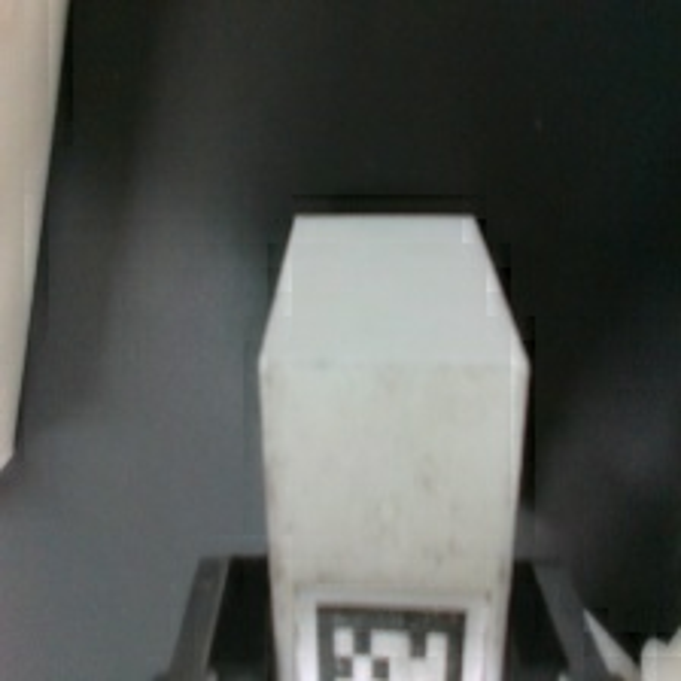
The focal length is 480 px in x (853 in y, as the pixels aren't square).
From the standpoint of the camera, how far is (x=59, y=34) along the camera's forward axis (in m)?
0.083

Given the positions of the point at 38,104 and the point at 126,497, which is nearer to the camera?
the point at 38,104

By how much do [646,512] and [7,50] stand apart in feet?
0.382

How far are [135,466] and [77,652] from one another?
0.040 meters

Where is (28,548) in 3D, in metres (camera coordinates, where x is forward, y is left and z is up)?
(0.116, 0.076, -0.029)

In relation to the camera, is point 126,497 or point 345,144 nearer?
point 345,144

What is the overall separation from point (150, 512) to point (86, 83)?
0.171 ft

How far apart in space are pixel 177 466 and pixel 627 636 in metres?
0.095

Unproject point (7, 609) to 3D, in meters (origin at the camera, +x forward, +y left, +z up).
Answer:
(0.122, 0.086, -0.039)

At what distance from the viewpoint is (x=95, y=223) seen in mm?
92

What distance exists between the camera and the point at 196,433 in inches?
3.96

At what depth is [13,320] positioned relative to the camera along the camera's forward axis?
0.092 meters

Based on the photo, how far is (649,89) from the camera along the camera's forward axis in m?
0.073

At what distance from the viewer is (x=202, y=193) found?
88 millimetres

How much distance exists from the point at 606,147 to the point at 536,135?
0.42 inches

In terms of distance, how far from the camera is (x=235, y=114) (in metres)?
0.083

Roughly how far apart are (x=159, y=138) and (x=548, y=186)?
6.7 cm

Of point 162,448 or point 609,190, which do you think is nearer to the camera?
point 609,190

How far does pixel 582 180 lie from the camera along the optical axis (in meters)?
0.078

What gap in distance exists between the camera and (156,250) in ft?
0.301

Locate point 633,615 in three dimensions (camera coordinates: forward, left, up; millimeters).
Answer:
(95, -57, -31)
